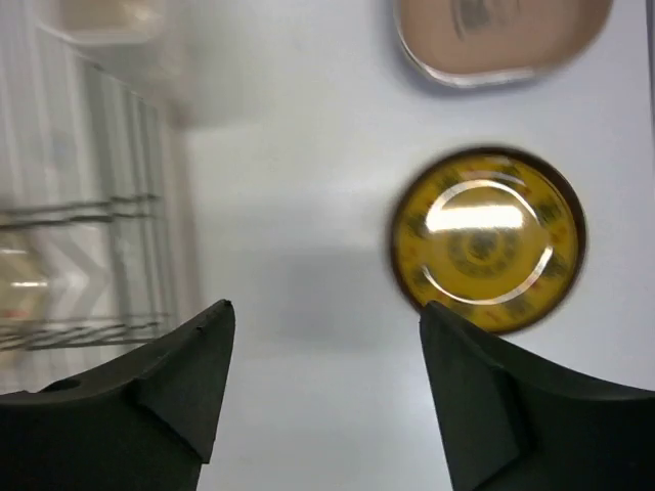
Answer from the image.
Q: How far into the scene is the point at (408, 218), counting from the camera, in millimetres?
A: 327 millimetres
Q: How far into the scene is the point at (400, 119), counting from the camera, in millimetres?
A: 322 millimetres
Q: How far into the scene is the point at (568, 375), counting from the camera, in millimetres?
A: 79 millimetres
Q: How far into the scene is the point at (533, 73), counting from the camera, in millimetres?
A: 288 millimetres
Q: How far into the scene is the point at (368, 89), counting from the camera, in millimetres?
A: 323 millimetres
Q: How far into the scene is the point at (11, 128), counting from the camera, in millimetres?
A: 335 millimetres
